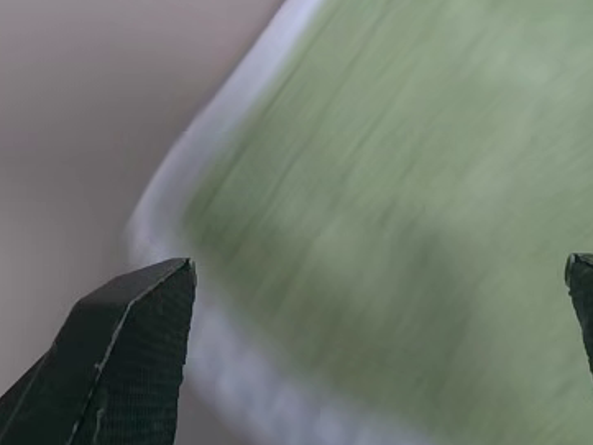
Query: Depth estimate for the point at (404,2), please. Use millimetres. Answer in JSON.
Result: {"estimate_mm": 181}
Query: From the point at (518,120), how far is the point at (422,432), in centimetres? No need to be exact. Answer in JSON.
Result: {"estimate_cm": 9}
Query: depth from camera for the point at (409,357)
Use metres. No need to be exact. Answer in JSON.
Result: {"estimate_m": 0.13}
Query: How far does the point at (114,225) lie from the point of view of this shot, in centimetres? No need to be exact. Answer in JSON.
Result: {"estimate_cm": 14}
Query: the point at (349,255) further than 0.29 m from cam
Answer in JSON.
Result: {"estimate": false}
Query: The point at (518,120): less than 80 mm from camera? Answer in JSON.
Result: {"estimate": false}
